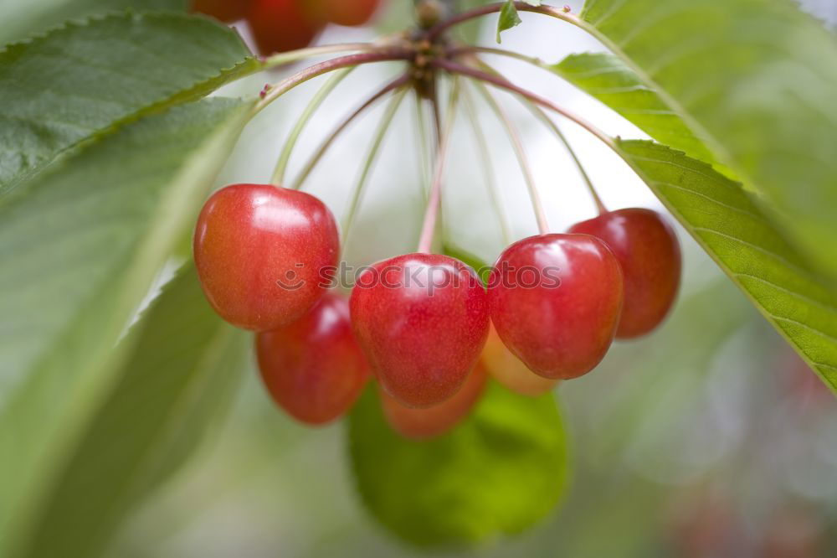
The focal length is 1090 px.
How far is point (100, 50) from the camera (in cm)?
15.9
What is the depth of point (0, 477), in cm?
11.3
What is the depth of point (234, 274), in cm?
15.5
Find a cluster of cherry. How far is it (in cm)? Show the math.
Position in the image: (425, 308)
Edge pixels: (211, 302), (666, 312)
Apparent size = sqrt((666 - 211)**2 + (312 - 302)**2) = 455 px
Physical size ~ 6.5 cm
Distance = focal length * physical size / apparent size = 1090 * 6.5 / 455 = 15.6 cm
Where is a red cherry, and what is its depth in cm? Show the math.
Position in the image: (420, 324)
Edge pixels: (412, 254), (430, 405)
Apparent size = sqrt((430 - 412)**2 + (405 - 254)**2) = 152 px
Physical size ~ 2.1 cm
Distance = focal length * physical size / apparent size = 1090 * 2.1 / 152 = 15.1 cm
